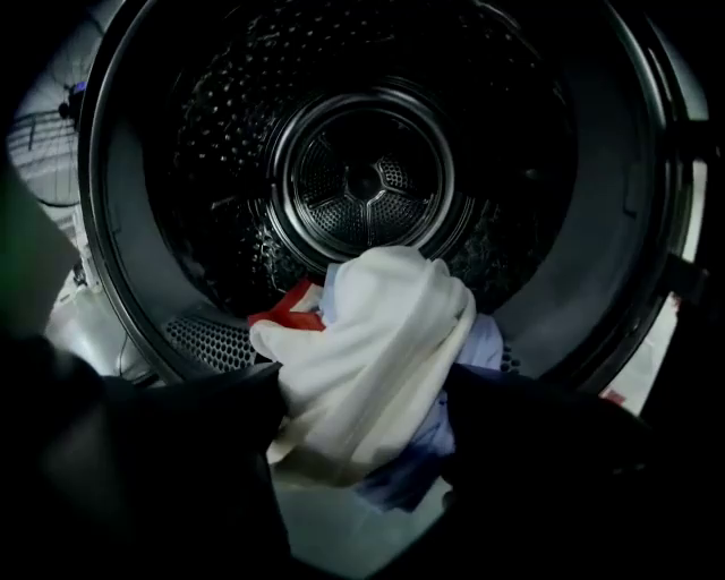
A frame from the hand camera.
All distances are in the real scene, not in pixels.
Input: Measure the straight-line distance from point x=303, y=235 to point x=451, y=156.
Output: 17.4 in.
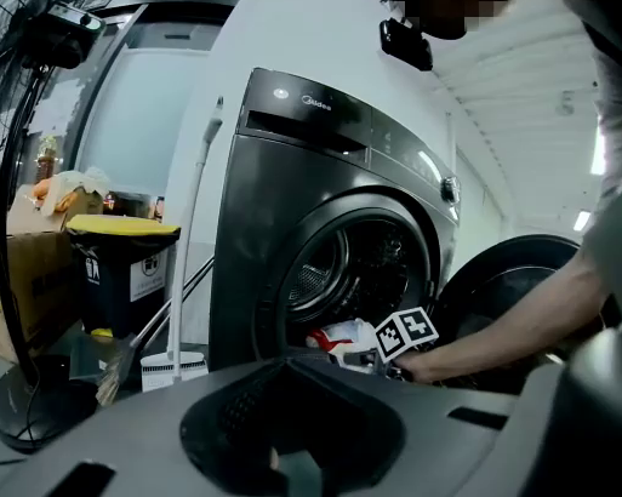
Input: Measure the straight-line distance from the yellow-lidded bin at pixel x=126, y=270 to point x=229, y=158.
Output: 23.7 in.
